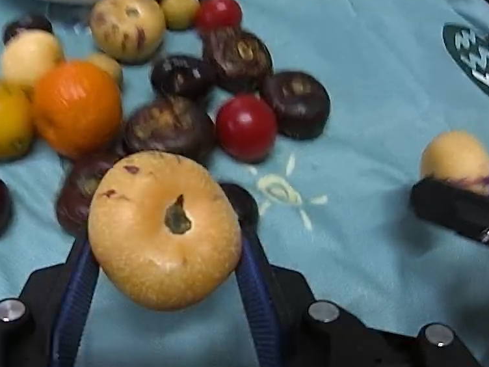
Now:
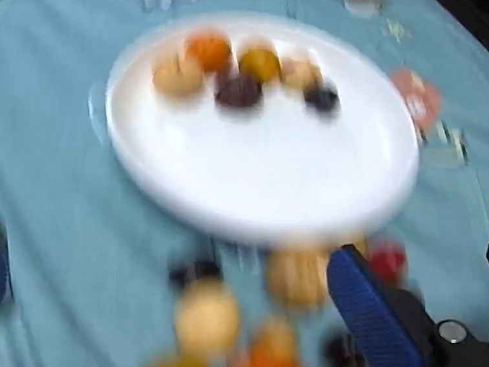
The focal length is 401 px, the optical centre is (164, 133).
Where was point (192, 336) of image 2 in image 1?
[11, 65]
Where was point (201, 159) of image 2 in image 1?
out of view
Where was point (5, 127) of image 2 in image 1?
out of view
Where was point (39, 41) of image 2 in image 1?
out of view
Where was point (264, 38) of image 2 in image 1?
out of view
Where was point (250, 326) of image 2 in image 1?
hidden
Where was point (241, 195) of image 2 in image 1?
out of view
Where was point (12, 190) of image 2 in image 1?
out of view
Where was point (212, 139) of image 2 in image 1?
out of view
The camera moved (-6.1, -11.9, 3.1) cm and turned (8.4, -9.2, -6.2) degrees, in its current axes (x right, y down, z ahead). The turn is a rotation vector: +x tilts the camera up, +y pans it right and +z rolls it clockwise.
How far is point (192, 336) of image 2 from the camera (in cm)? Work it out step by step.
In image 1: (11, 65)
Lens distortion: too large to triangulate
Estimated depth: about 18.9 cm
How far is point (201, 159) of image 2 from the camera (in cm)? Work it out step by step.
In image 1: out of view, so can't triangulate
Estimated depth: about 30.1 cm
